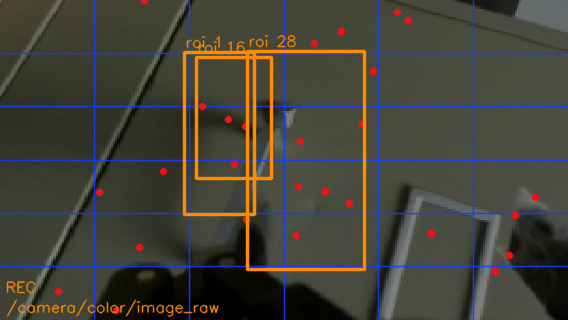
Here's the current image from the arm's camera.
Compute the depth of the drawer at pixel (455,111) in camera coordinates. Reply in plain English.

It's 351 mm away.

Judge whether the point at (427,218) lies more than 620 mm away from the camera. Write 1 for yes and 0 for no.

0

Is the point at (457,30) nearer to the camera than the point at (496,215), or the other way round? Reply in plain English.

the point at (496,215)

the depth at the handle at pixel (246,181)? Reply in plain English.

The camera is 314 mm from the handle at pixel (246,181).

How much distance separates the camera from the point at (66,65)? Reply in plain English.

344 mm from the camera.

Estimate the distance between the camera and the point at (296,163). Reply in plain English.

Somewhere near 330 mm.

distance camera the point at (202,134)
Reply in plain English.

Somewhere near 333 mm.

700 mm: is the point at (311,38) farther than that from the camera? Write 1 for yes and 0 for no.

0

